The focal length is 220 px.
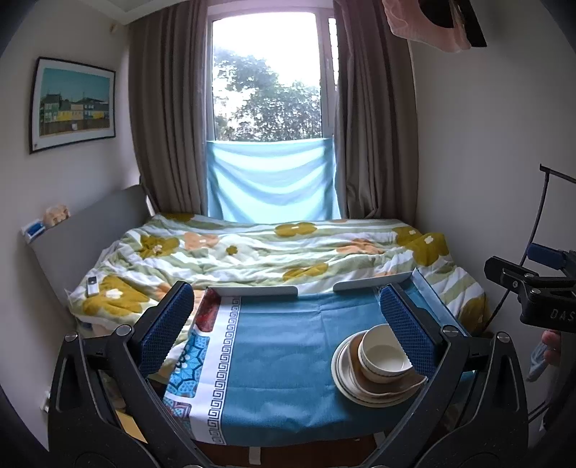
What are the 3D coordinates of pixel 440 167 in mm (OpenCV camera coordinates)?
(968, -343, 1143)

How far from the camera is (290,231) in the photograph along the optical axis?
1.457m

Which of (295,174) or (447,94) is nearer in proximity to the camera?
(447,94)

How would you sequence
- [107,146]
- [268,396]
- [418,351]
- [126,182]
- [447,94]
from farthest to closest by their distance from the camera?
[126,182] → [107,146] → [447,94] → [268,396] → [418,351]

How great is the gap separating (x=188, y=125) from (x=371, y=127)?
119.2 cm

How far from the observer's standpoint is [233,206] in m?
1.690

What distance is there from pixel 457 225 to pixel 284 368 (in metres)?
1.193

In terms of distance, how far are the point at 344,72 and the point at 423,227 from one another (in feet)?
3.912

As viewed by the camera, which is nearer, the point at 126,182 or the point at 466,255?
the point at 466,255

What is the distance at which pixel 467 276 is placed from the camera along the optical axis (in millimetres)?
824

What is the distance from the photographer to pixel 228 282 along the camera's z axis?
3.366 feet

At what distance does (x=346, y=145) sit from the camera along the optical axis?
1.419 meters

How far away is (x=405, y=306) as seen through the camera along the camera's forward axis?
0.093 m

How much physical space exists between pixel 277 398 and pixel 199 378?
17.5 centimetres

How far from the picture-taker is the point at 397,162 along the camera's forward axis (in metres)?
1.437

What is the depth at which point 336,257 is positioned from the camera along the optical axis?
1137 mm

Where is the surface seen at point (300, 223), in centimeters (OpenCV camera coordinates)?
(8.7, 1.3, 163.2)
